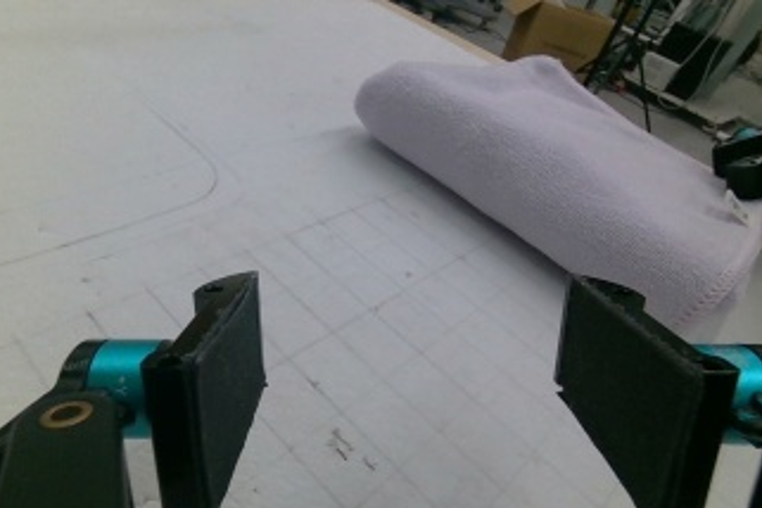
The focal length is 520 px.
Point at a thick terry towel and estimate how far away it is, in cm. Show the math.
Location: (604, 195)
Endpoints: (401, 64), (744, 281)
Size in pixels = √((744 − 401)² + (281 − 64)²) = 406 px
Actual size ≈ 17.7 cm
Distance from the camera = focal length × actual size ÷ size in pixels = 520 × 17.7 ÷ 406 = 22.7 cm
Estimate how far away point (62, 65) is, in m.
0.262
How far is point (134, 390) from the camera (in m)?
0.074
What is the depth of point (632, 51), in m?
2.690
